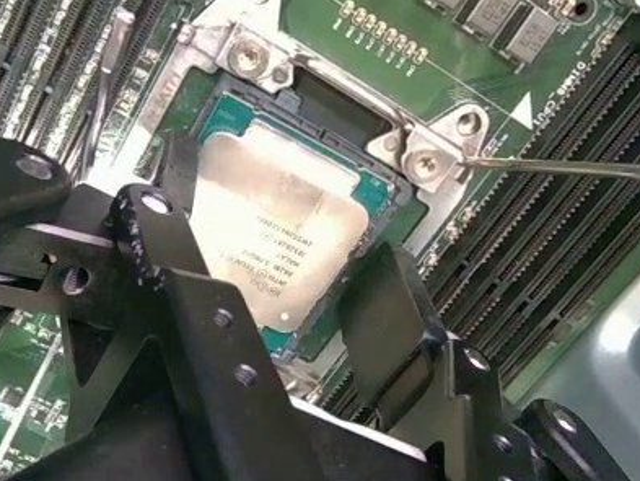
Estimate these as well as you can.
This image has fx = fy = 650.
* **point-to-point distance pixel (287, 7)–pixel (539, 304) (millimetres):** 99
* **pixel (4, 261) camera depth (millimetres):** 93
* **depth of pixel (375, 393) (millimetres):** 128
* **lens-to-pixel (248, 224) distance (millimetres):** 152
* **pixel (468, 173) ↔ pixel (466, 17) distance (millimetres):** 35
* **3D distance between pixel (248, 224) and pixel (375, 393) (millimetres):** 50
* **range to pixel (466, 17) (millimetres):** 143
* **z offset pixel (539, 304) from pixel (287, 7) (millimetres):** 35
